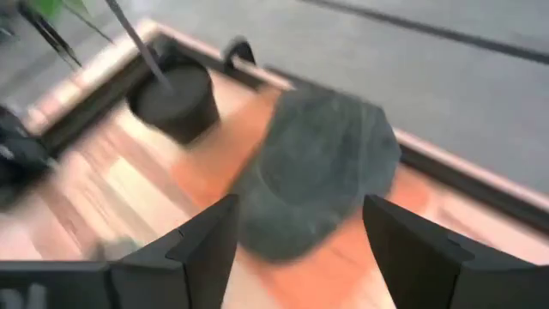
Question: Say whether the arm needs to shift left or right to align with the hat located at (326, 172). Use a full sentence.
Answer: The side of the gripper that the hat located at (326, 172) is on is the right.

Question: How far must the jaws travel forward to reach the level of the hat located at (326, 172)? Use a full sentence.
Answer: Ignoring sideways offset, the hat located at (326, 172) is ahead of the fingertips along the gripper's axis by 17.0 cm.

